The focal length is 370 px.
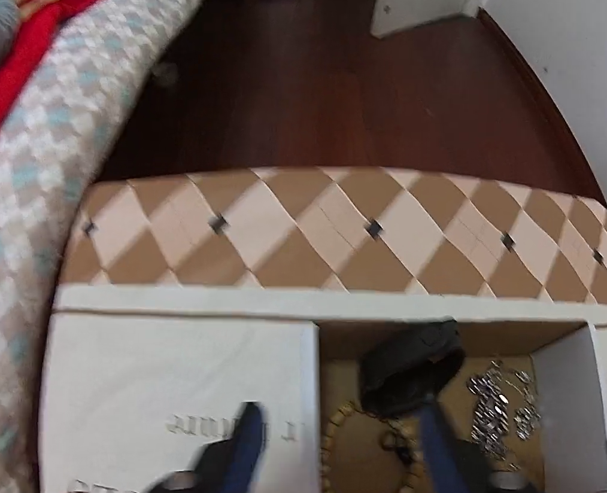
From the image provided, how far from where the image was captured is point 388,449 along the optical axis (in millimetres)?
200

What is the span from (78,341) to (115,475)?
0.102 meters

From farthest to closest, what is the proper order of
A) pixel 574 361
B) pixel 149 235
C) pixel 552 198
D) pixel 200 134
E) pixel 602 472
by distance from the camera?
pixel 200 134 > pixel 552 198 > pixel 149 235 > pixel 574 361 > pixel 602 472

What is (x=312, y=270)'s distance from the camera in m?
0.266

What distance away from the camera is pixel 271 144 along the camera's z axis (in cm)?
96.4

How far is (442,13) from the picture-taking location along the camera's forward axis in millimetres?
1494

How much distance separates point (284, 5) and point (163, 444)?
6.016 feet

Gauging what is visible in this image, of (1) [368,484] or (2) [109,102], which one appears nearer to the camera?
(1) [368,484]

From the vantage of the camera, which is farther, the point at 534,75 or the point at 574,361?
the point at 534,75

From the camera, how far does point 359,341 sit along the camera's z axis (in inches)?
7.67

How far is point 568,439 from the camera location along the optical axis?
17.1 cm

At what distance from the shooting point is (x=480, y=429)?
8.07 inches

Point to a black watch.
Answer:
[408, 368]

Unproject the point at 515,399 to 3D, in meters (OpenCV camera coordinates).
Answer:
(0.153, 0.106, 0.216)

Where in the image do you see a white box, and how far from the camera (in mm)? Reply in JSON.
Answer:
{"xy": [170, 379], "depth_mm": 223}

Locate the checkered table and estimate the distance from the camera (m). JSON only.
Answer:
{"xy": [337, 230], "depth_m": 0.284}

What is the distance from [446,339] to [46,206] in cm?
38.2

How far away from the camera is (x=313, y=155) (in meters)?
0.945

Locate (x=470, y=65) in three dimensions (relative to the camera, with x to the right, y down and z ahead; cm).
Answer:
(65.7, -79.0, 129.3)

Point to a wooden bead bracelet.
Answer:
(366, 481)

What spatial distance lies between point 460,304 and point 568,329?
87 mm
